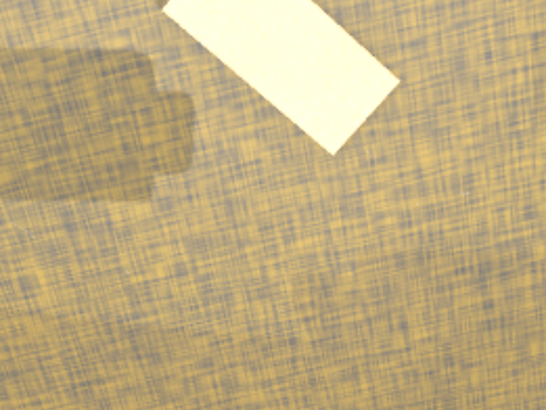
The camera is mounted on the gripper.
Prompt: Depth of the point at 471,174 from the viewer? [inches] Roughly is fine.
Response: About 17 in.

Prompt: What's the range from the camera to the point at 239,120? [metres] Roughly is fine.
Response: Approximately 0.40 m.

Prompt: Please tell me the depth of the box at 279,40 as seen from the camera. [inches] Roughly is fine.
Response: The depth is 15 in.

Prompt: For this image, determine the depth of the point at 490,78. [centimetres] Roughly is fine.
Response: 41 cm, roughly.

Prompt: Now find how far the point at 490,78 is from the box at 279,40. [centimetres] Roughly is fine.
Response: Close to 10 cm.

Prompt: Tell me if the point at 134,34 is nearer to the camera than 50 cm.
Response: yes

